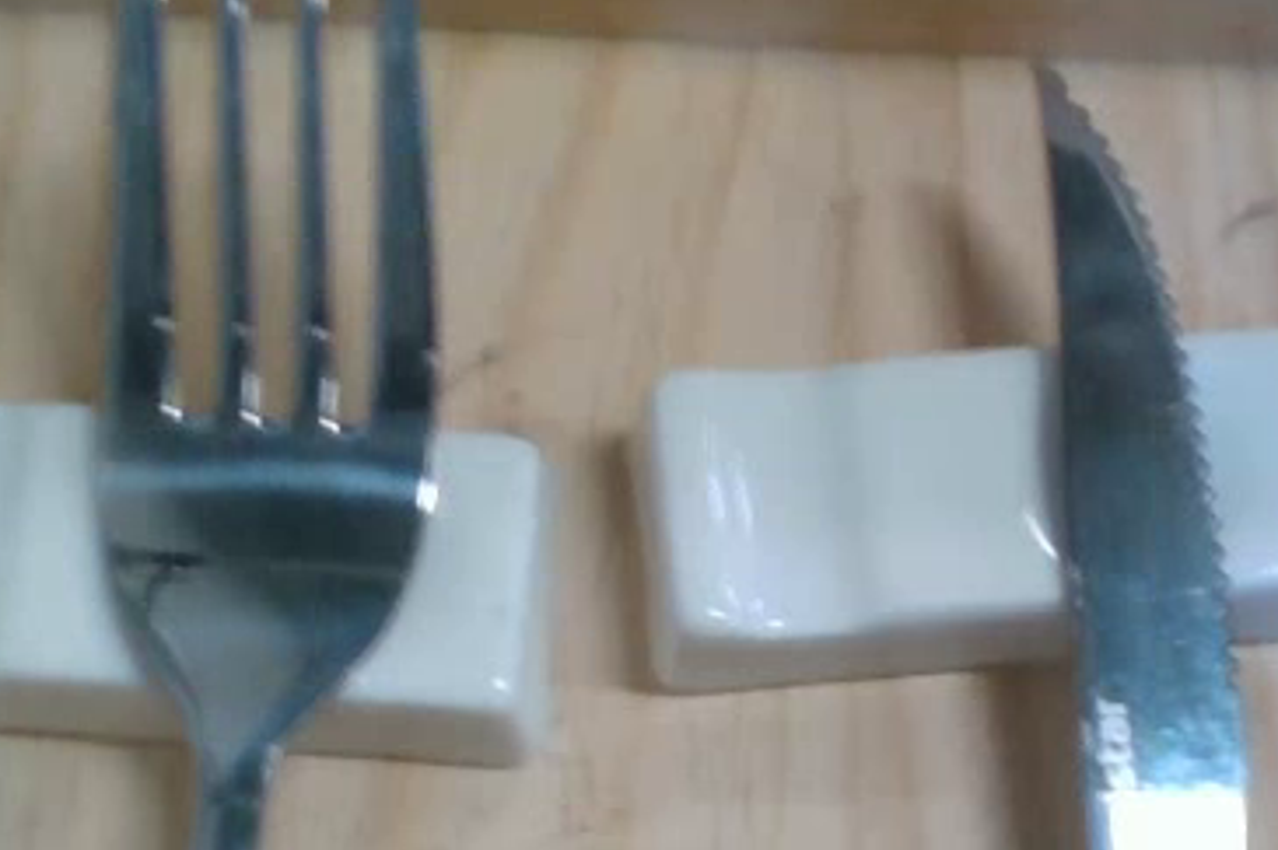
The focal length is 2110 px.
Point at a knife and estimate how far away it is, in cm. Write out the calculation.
Location: (1157, 697)
Edge pixels: (1084, 748), (1241, 735)
Apparent size = sqrt((1241 - 1084)**2 + (748 - 735)**2) = 158 px
Real size ~ 1.7 cm
Distance = focal length * real size / apparent size = 2110 * 1.7 / 158 = 22.7 cm
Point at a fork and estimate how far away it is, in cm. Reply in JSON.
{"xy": [264, 533], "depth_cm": 21.1}
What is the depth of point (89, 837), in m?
0.22
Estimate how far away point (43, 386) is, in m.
0.24
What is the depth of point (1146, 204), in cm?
25.7
